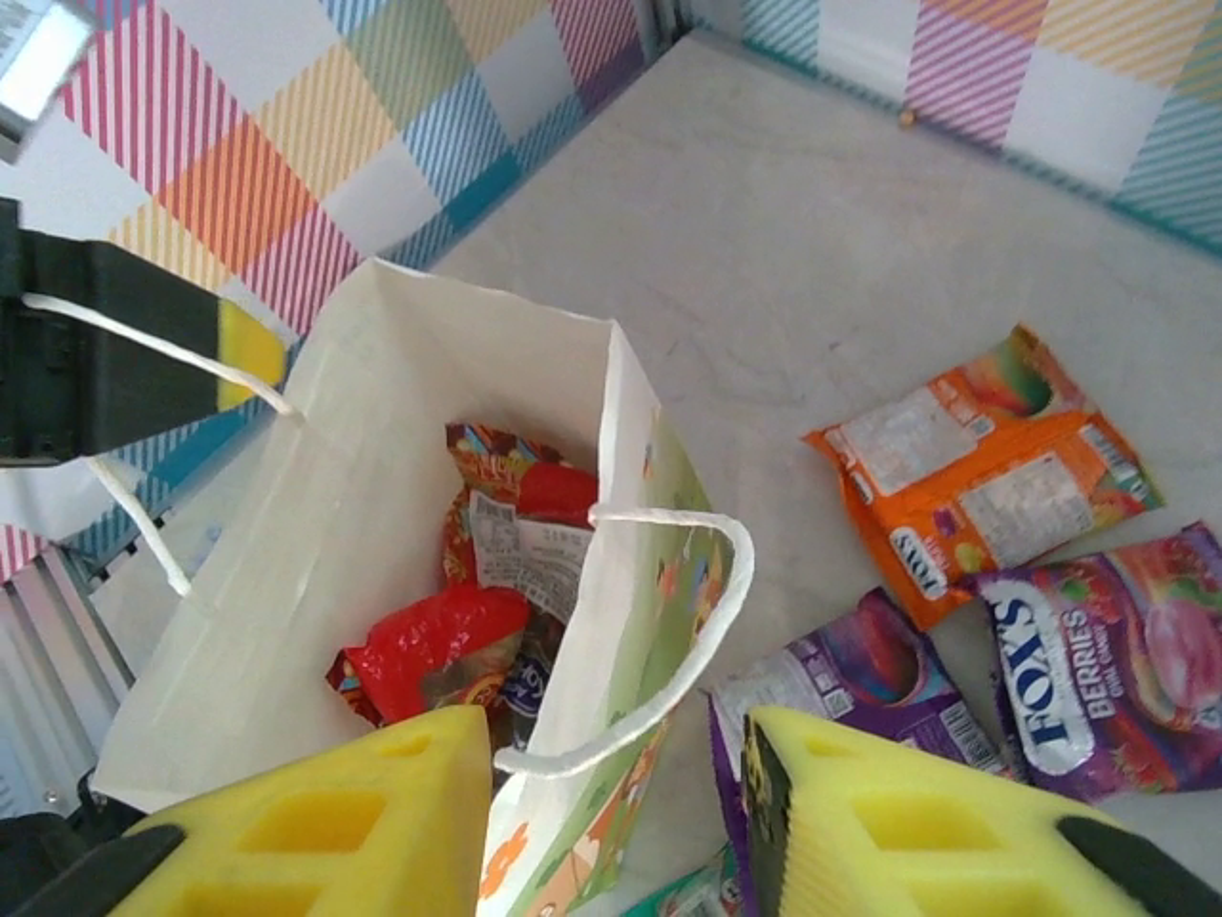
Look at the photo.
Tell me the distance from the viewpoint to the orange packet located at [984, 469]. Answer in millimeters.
I'd estimate 430 mm.
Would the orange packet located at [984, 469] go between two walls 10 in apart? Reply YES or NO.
YES
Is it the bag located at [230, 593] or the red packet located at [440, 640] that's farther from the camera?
Probably the red packet.
